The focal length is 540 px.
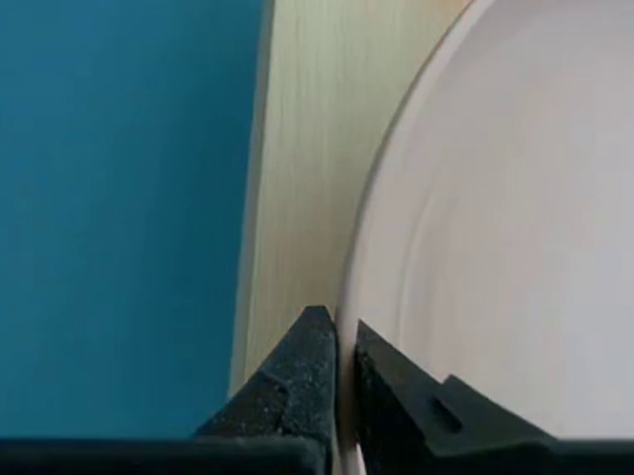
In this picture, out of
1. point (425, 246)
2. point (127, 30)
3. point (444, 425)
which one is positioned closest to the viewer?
point (444, 425)

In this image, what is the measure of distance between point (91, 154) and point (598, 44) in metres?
0.220

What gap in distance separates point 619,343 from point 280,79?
0.114 meters

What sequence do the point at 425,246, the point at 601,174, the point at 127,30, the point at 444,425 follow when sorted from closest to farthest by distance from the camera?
1. the point at 444,425
2. the point at 425,246
3. the point at 601,174
4. the point at 127,30

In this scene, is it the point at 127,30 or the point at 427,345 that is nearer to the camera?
the point at 427,345

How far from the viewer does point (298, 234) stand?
14.1 cm

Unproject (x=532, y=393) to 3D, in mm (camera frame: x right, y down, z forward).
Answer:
(52, 38, 135)

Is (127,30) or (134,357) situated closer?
(134,357)

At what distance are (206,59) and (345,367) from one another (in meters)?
0.259

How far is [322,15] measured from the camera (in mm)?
165

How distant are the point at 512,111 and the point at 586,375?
0.227 ft

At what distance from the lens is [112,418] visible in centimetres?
23.7

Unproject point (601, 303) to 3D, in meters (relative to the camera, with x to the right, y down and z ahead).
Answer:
(0.072, 0.017, 0.144)

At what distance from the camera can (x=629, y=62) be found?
0.460 ft

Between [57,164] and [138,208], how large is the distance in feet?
0.141

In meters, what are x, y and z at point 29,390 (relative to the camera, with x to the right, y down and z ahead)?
(-0.123, 0.066, 0.223)

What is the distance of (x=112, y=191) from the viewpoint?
0.861ft

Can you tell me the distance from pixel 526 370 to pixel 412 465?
0.266ft

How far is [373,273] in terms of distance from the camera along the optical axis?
0.370 feet

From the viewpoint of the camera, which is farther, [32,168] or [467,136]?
[32,168]

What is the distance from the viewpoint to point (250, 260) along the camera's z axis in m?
0.135

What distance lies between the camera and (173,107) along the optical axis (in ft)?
0.950

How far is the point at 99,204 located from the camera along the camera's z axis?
0.845 feet
